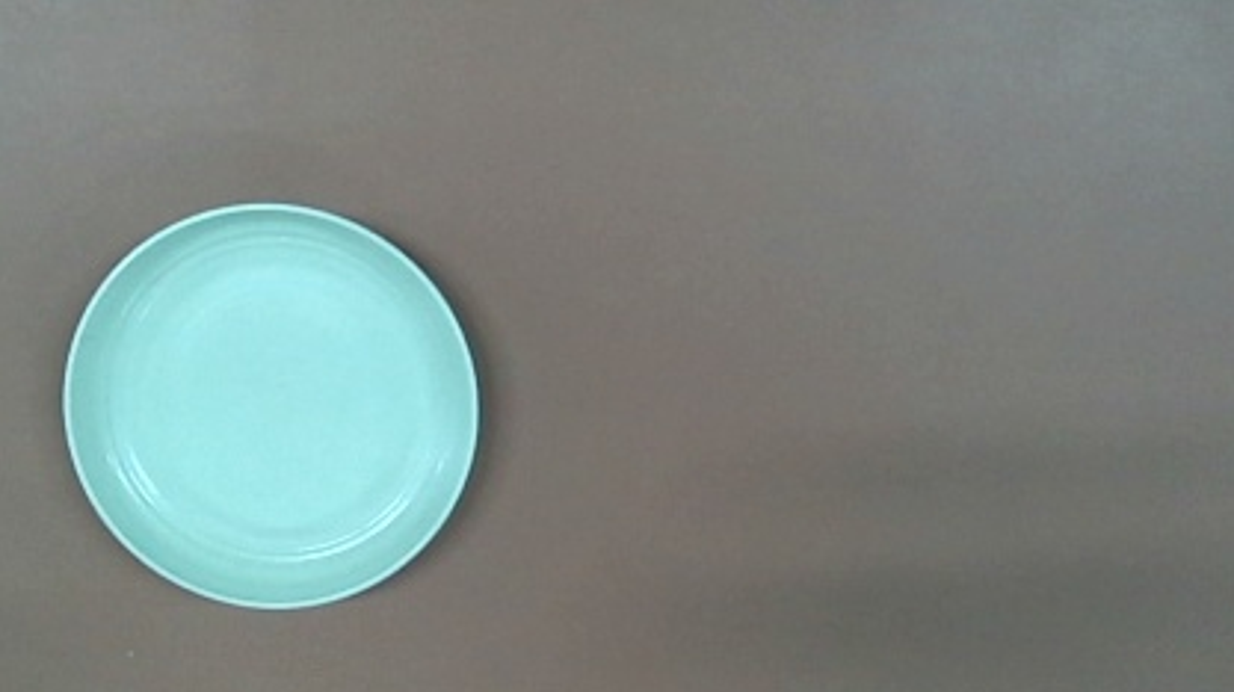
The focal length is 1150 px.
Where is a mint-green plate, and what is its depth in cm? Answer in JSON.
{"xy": [270, 388], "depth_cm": 56.9}
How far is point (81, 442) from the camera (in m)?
0.555
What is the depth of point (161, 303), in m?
0.557
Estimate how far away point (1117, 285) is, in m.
0.561
